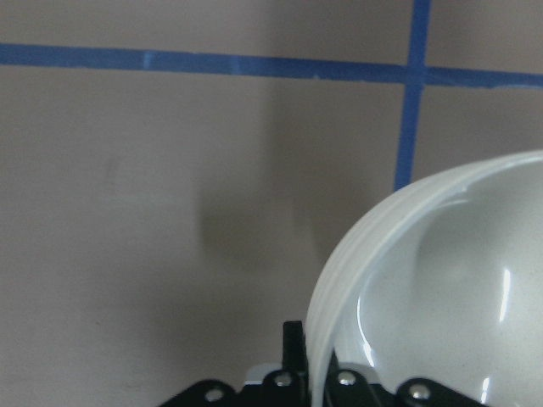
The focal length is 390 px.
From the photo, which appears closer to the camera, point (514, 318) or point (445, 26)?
point (514, 318)

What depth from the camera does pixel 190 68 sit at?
0.638 ft

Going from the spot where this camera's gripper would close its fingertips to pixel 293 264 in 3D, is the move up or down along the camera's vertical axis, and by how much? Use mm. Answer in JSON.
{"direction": "up", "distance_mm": 24}

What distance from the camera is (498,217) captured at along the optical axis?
6.72 inches

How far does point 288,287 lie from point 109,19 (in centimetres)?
16.4

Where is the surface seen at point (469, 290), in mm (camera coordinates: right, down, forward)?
(93, 40, 186)

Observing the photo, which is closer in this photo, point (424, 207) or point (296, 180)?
point (424, 207)

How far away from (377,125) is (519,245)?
90 millimetres

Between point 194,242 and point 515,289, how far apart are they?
158mm

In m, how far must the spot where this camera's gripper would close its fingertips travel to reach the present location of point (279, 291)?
0.063

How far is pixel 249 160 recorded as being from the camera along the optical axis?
0.680ft

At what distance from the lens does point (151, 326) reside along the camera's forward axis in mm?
215

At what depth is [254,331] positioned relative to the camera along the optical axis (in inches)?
8.82

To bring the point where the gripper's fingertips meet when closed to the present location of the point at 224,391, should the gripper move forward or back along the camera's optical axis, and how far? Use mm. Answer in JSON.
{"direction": "back", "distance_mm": 54}

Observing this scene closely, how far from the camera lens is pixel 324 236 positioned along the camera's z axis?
221 mm

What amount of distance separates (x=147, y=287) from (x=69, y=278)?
3.9 centimetres

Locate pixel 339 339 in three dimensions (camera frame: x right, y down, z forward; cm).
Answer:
(3.0, 6.1, 17.8)

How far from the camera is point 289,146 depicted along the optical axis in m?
0.209

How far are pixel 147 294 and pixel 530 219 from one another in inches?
7.38

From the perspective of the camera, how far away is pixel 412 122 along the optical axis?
21.7 centimetres

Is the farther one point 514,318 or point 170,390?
point 170,390

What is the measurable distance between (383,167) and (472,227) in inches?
2.34

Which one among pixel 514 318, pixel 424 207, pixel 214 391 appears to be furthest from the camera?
pixel 514 318

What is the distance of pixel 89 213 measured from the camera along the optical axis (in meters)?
0.200

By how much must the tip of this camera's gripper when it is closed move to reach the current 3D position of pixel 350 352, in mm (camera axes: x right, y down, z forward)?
(23, 10, 19)

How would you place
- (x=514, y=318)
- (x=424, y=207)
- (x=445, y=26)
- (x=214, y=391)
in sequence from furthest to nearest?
1. (x=445, y=26)
2. (x=514, y=318)
3. (x=424, y=207)
4. (x=214, y=391)

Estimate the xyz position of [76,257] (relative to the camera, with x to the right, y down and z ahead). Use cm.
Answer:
(-10.1, 2.7, 20.2)
